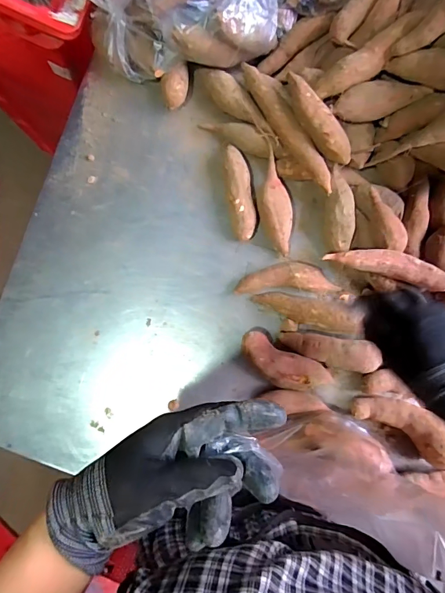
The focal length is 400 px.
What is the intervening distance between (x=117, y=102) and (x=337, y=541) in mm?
579

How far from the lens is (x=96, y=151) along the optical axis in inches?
21.28

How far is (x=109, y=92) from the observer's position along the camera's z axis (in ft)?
1.788

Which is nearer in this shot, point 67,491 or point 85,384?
point 67,491

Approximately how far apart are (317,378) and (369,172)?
273 mm

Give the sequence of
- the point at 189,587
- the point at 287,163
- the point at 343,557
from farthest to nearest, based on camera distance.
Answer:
the point at 287,163 → the point at 343,557 → the point at 189,587

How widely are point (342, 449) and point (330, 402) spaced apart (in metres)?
0.099

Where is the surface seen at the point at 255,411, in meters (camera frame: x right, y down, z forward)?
(0.022, 0.079, 0.277)

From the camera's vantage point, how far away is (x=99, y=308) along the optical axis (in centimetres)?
52.8

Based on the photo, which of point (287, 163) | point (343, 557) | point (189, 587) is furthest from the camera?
point (287, 163)

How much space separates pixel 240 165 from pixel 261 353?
0.759 feet

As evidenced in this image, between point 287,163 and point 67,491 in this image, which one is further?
point 287,163

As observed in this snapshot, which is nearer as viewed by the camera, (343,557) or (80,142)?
(343,557)

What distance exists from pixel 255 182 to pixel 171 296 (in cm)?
18.7

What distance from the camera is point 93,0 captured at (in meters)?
0.489

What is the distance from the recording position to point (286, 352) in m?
0.476

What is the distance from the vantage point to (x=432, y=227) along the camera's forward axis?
0.485 meters

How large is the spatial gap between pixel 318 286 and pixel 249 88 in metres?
0.257

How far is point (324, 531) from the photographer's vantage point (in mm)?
396

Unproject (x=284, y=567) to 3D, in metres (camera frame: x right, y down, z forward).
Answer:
(0.041, 0.180, 0.267)

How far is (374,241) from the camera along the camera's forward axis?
47.8 centimetres

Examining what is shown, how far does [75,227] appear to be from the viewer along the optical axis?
1.736ft

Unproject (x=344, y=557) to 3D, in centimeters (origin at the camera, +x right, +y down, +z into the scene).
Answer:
(9.3, 20.0, 30.9)
